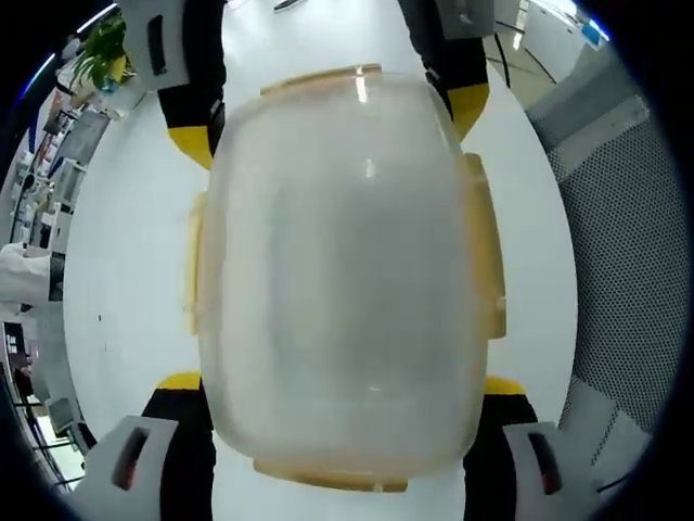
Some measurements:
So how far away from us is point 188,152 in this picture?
Approx. 0.079 m
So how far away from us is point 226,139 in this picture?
Approx. 0.085 m
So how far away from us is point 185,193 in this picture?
Approx. 0.182 m
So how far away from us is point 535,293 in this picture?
Approx. 0.117 m
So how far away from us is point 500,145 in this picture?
Approx. 0.133 m
